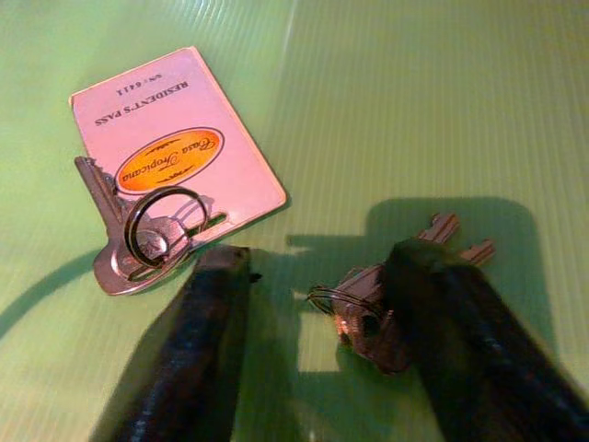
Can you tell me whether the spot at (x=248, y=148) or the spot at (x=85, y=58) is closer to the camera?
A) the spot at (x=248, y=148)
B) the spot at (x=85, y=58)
A

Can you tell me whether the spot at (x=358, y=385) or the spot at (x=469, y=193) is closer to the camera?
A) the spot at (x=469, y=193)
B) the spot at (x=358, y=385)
B

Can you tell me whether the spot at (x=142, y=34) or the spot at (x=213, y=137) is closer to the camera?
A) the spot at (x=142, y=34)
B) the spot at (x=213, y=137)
B

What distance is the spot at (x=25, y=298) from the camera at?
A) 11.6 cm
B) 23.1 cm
A

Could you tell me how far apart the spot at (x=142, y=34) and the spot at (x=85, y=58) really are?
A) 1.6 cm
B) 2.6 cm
B

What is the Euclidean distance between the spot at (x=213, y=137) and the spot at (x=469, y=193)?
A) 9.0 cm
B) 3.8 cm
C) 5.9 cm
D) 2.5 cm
A

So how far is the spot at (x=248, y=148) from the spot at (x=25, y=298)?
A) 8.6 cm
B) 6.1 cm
A

